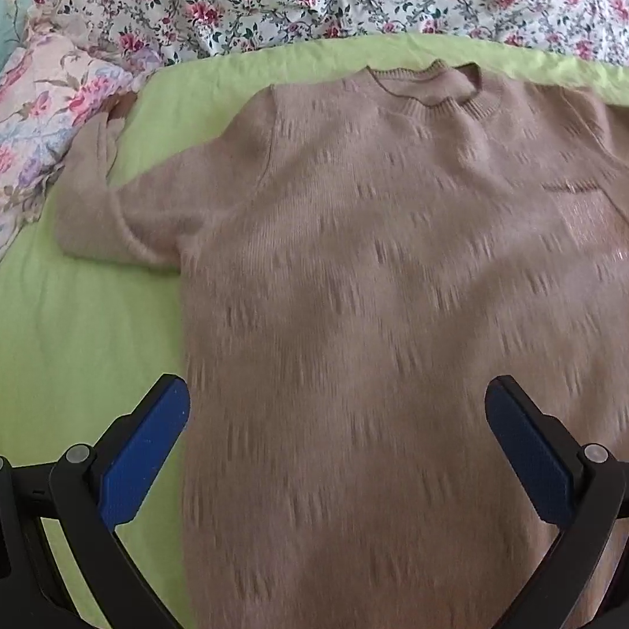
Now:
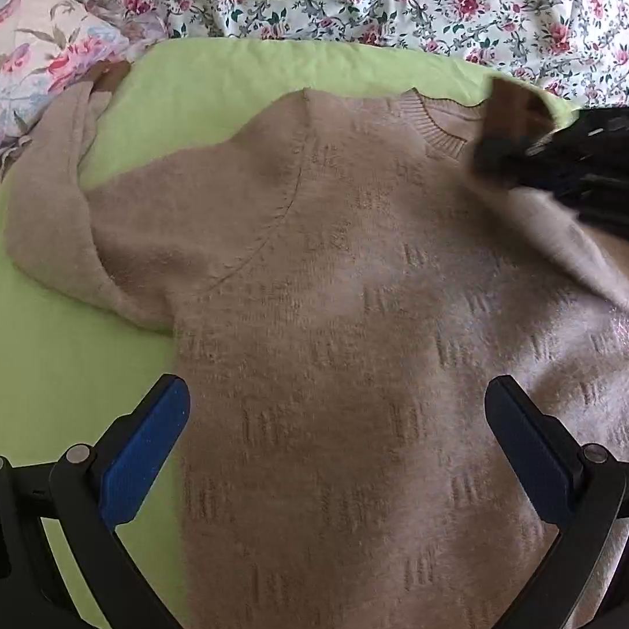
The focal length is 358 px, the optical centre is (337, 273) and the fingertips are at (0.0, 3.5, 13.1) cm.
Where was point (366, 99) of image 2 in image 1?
[325, 82]
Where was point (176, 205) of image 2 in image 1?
[183, 188]
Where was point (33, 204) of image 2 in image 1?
[74, 208]
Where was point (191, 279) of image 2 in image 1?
[194, 231]
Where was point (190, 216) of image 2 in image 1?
[194, 193]
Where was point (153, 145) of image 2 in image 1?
[162, 150]
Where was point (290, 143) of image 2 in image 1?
[263, 127]
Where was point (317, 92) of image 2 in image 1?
[282, 84]
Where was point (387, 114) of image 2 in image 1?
[343, 90]
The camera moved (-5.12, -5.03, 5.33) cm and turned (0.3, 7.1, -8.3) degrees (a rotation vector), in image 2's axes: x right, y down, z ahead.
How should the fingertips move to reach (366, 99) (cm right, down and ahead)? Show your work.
Same point in image 1: (325, 82)
Lens distortion: large, but it has little effect on this depth
Without the rotation = (325, 82) rotated by (-0.3, -7.1, 8.3) degrees = (308, 80)
Parallax in x = 308 - 366 = -58 px
Pixels from centre = 308 - 337 = -29 px
Depth = (focal length · move right - pixels from centre · move ahead) / parallax = (358 · (-5.12) - (-29) · 5.33) / (-58) = (-1832.96 - (-154.57)) / (-58) = -1678.39 / (-58) = 28.9 cm
Right of the camera ≈ 2.6 cm
Down from the camera ≈ -15.4 cm
From the fingertips = (right, down, depth) - fingertips = (2.6, -15.4, 28.9) - (0.0, 3.5, 13.1) = (2.6, -18.9, 15.8) cm
Is that point where the fingertips would close? no
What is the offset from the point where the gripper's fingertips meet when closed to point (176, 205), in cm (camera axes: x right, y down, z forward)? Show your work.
Same point in image 1: (183, 188)
Lens distortion: too large to triangulate
Estimated depth ≈ 22.6 cm
Right of the camera ≈ -11.1 cm
Down from the camera ≈ -4.7 cm
From the fingertips = (right, down, depth) - fingertips = (-11.1, -4.7, 22.6) - (0.0, 3.5, 13.1) = (-11.1, -8.2, 9.5) cm
Is that point where the fingertips would close? no
